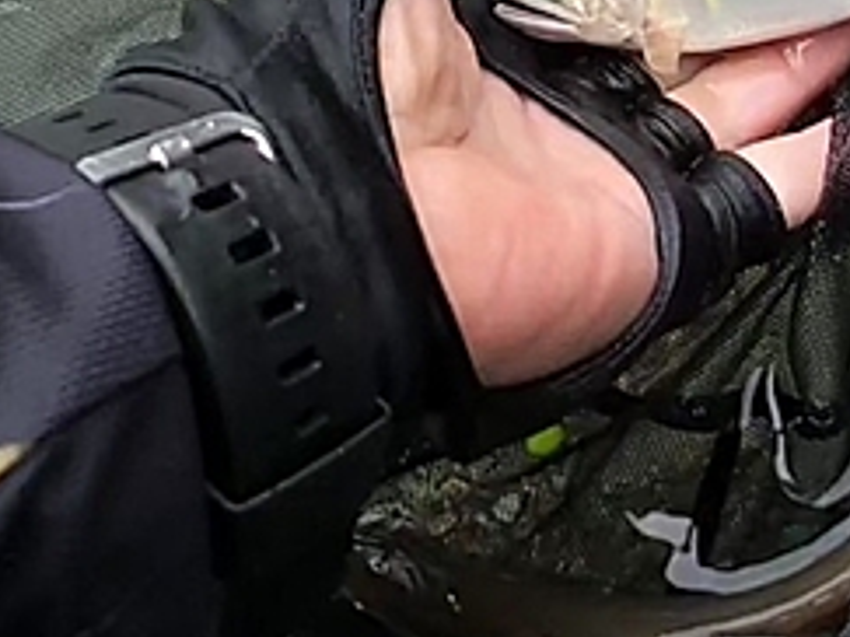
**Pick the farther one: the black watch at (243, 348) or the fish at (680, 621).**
fish

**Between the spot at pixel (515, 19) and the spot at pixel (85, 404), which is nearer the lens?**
spot at pixel (85, 404)

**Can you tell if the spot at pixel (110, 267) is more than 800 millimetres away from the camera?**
No.

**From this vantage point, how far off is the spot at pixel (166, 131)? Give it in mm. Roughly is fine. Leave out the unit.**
564

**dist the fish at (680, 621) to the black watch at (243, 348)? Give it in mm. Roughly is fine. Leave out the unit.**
168

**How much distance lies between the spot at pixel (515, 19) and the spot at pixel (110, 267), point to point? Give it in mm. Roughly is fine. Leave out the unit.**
178

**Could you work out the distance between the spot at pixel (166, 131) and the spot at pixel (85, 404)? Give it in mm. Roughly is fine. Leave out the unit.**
61

